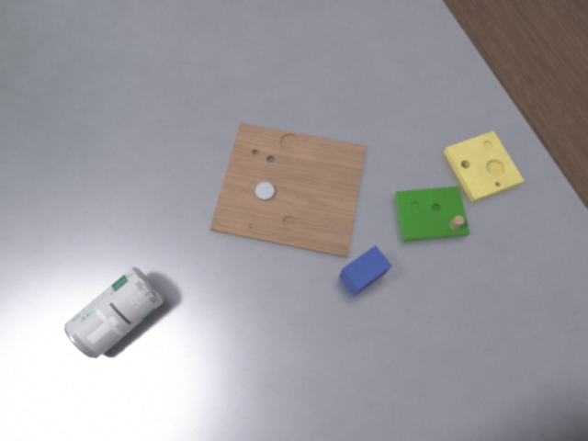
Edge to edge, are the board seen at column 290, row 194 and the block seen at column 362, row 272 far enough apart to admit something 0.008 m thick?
Yes.
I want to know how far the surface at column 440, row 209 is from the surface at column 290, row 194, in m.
0.236
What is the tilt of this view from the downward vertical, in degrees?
20
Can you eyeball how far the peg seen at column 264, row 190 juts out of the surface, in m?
0.008
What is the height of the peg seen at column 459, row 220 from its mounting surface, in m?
0.023
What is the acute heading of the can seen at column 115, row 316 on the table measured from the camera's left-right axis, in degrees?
43
